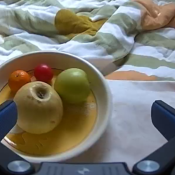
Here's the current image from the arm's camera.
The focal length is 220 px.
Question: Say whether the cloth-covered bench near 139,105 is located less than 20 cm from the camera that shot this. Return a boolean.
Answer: False

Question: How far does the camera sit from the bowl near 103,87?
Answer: ~32.8 cm

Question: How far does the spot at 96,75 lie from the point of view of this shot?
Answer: ~34.1 cm

